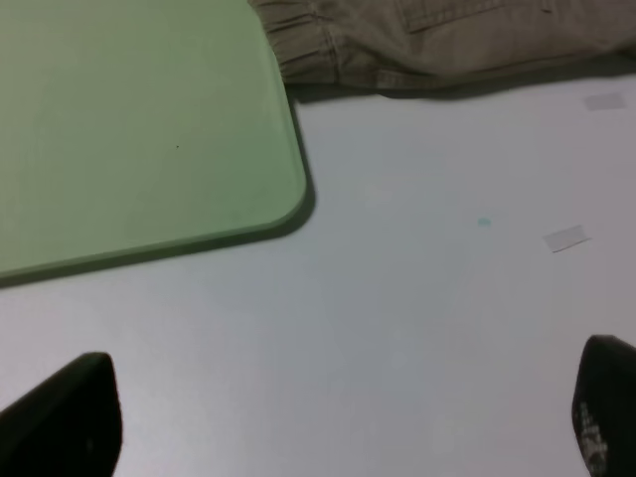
<question>Measure the surface at (284, 382) to the surface at (309, 225), straight line. (Unit: inches)</question>
<answer>4.0 inches</answer>
<question>Please compare the surface at (177, 295) and the surface at (473, 84) and say which is nearer to the camera.</question>
<answer>the surface at (177, 295)</answer>
<question>Give me the depth of the surface at (322, 237). (Unit: inches)</question>
<answer>14.7 inches</answer>
<question>farther from camera: the surface at (309, 225) than the surface at (284, 382)? Reply YES or NO.</question>
<answer>YES</answer>
<question>20 inches — is the surface at (593, 92) closer than that to the camera? Reply YES or NO.</question>
<answer>YES</answer>
<question>What's the z-distance of the surface at (182, 99) from the camera? (Unit: inches)</question>
<answer>16.8 inches</answer>
<question>How far is the surface at (177, 295) from the surface at (322, 237)? (Unit: inches)</question>
<answer>3.7 inches</answer>
<question>distance the surface at (473, 84) and the surface at (593, 92)
(Unit: inches)</question>
<answer>3.3 inches</answer>
